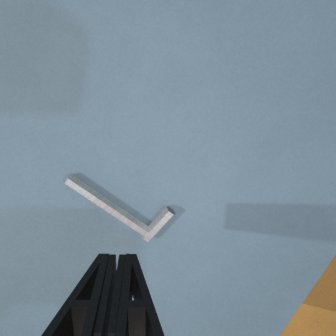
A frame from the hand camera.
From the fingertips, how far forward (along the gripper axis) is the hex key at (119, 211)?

37 mm

